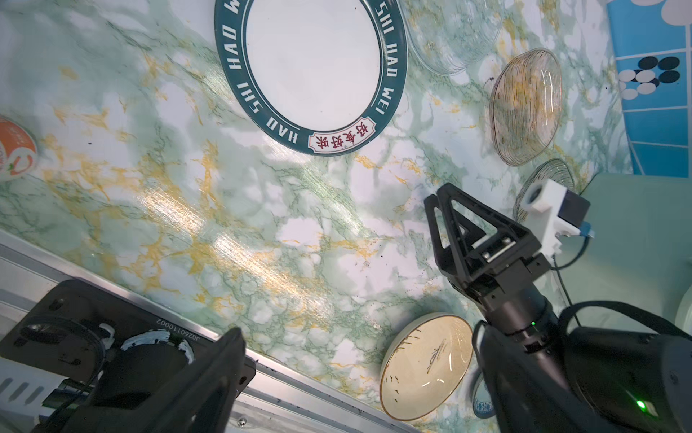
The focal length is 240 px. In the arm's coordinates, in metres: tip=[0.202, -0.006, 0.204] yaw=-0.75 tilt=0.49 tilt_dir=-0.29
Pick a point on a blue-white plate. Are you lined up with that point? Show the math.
Blue-white plate: at (313, 57)
Going straight down, the gripper lands at: (281, 209)
Offset right in the image ≈ 0.043 m
Offset up in the image ≈ 0.144 m
Image right, in the arm's axes = (cos(yaw), sin(yaw)) = (cos(-0.75), sin(-0.75)) = (0.732, -0.682)
Image up, in the arm's axes = (-sin(yaw), cos(yaw)) = (0.682, 0.732)
Move = offset right × image right + offset up × image up = 0.043 × (0.732, -0.682) + 0.144 × (0.682, 0.732) = (0.130, 0.076) m
New position = tip + move = (0.202, -0.006) + (0.130, 0.076) = (0.332, 0.070) m
Length of the move = √(0.130² + 0.076²) = 0.151 m
Lined up (within 0.02 m)? 0.151 ≥ 0.02, so no
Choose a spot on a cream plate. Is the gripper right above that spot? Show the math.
Cream plate: at (431, 350)
Going straight down, the gripper lands at: (281, 209)
Offset right in the image ≈ 0.223 m
Offset up in the image ≈ -0.263 m
Image right, in the arm's axes = (cos(yaw), sin(yaw)) = (cos(-0.75), sin(-0.75)) = (0.732, -0.682)
Image up, in the arm's axes = (-sin(yaw), cos(yaw)) = (0.682, 0.732)
Move = offset right × image right + offset up × image up = 0.223 × (0.732, -0.682) + (-0.263) × (0.682, 0.732) = (-0.016, -0.345) m
New position = tip + move = (0.202, -0.006) + (-0.016, -0.345) = (0.186, -0.351) m
Length of the move = √((-0.016)² + (-0.345)²) = 0.345 m
Lined up (within 0.02 m)? 0.345 ≥ 0.02, so no
